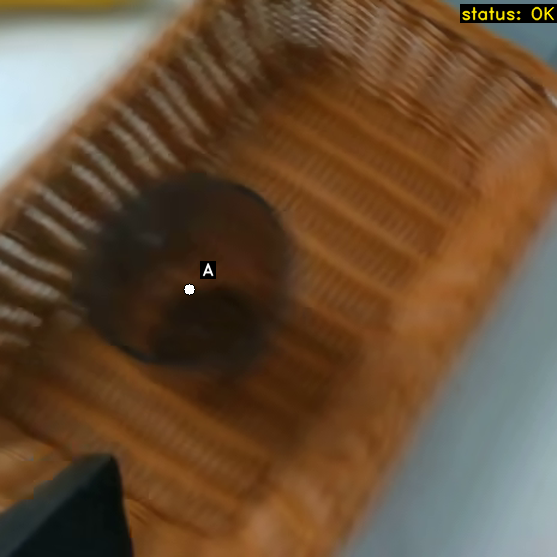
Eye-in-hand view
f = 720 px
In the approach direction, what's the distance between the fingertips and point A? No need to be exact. 8in
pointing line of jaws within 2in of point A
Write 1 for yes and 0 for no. 0
